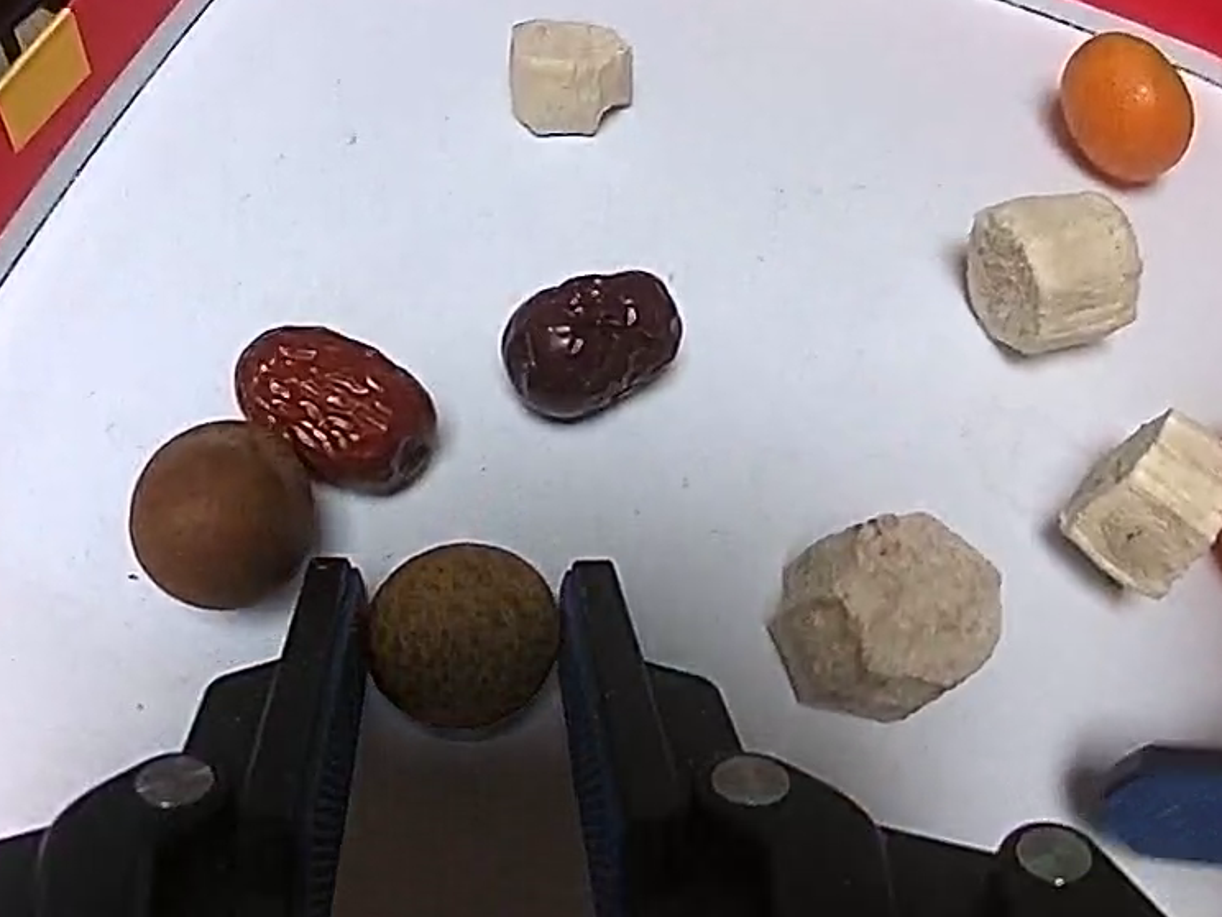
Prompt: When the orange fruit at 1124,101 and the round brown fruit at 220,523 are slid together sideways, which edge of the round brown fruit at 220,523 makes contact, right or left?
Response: right

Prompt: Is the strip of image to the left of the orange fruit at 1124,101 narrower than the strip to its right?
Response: no

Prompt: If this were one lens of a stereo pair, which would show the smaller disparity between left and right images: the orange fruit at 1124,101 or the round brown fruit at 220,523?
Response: the orange fruit

